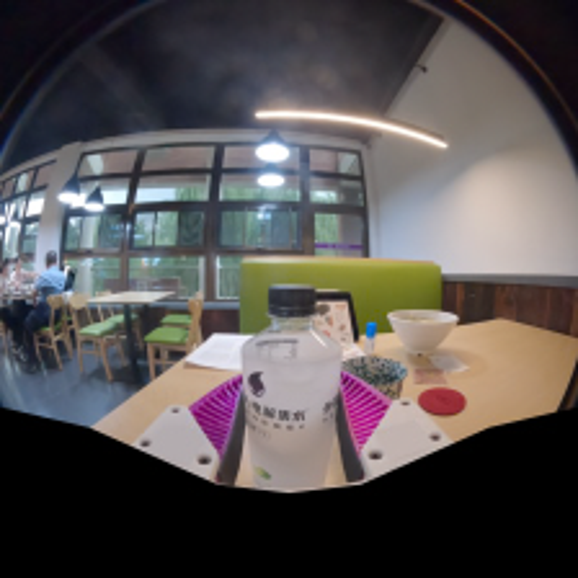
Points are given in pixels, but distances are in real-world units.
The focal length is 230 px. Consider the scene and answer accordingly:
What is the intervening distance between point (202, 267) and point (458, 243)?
2.950 metres

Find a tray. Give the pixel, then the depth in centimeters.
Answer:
(228, 349), 60.7 centimeters

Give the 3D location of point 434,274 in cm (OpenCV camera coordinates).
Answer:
(101.3, -9.1, 134.7)

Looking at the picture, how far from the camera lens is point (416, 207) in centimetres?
210.6

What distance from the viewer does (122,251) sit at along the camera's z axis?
2.449m

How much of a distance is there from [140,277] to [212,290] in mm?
1080

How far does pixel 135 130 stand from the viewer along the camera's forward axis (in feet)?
6.859

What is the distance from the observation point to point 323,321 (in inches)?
27.22

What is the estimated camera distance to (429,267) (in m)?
1.345

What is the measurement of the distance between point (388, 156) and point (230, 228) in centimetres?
244.2

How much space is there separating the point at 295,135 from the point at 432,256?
269.9 centimetres

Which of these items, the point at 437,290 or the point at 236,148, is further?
the point at 236,148

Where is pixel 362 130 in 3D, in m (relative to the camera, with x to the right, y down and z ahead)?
(1.147, -2.505, 2.793)

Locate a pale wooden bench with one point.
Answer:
[517,375]

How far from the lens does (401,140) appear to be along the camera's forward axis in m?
2.112

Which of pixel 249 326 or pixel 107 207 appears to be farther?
pixel 107 207

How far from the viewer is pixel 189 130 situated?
8.364 ft

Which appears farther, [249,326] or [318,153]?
[318,153]

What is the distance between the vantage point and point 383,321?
129.5 centimetres
